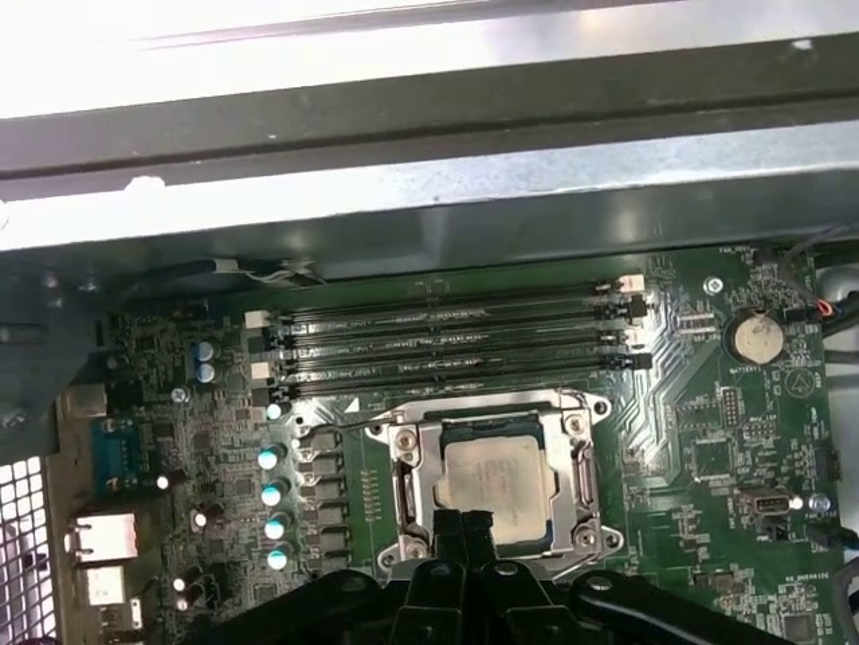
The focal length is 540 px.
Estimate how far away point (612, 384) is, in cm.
22.2
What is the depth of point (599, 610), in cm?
10.1
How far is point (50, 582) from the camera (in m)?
0.188
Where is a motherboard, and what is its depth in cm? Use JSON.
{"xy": [627, 406], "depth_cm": 22.2}
